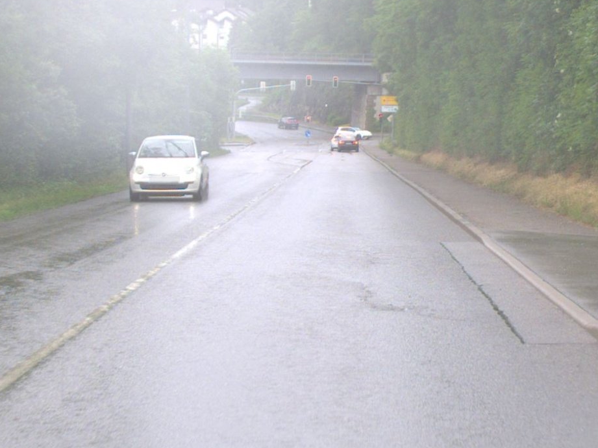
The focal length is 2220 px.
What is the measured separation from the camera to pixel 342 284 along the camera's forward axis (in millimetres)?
21434

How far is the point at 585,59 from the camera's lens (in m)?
46.2

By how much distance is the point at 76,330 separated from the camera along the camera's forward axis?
1656 cm

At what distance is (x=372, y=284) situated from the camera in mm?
21400

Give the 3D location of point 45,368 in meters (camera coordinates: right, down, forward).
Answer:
(-1.59, 0.90, 14.08)

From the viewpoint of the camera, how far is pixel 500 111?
253 ft

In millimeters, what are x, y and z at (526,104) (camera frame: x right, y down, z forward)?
(6653, -3486, 64969)

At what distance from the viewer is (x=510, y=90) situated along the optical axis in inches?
2719

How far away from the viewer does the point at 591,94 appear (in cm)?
4605

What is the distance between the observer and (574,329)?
1671cm

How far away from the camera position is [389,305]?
1893 centimetres
